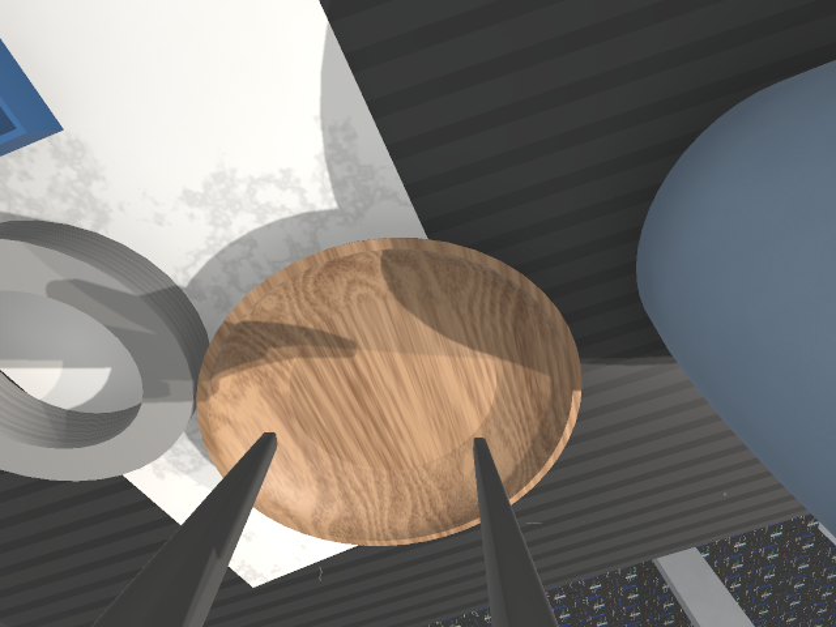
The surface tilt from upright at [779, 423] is 3°.
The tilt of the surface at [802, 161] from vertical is 6°.
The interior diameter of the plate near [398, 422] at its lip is 17.0cm.
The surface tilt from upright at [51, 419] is 0°.
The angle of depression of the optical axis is 63°.
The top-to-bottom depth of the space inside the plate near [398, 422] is 2.2cm.
